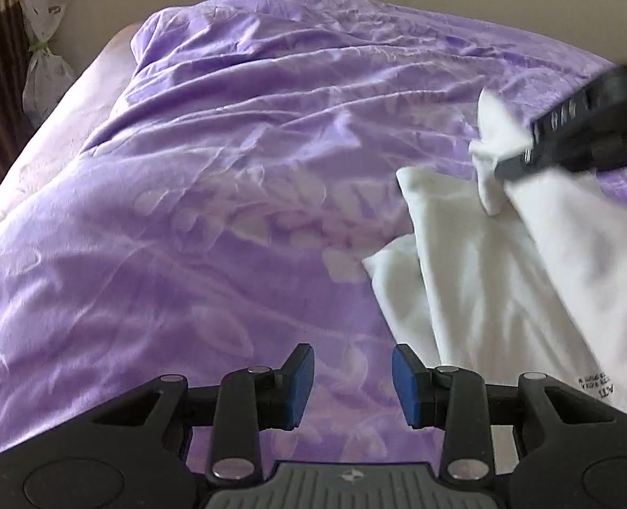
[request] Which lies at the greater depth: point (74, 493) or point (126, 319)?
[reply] Point (126, 319) is further away.
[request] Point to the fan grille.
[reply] This image doesn't seem to have a fan grille in it.
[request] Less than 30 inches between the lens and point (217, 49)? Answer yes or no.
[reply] yes
